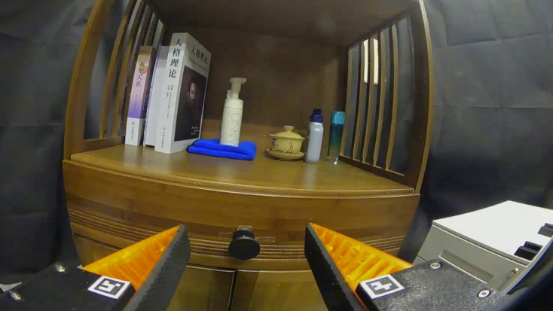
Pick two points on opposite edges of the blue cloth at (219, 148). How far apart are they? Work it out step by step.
True size ≈ 13.2 cm
Edge pixels: (188, 147), (255, 151)
Apparent size = √((255 - 188)² + (151 - 147)²) = 67 px
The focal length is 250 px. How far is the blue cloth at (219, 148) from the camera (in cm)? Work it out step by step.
Distance = focal length · true size / apparent size = 250 · 13.2 / 67 = 49.3 cm
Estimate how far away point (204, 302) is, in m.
0.266
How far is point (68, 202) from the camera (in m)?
0.259
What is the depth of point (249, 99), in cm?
63.7
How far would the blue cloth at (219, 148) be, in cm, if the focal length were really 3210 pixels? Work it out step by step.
Distance = focal length · true size / apparent size = 3210 · 13.2 / 67 = 632.4 cm
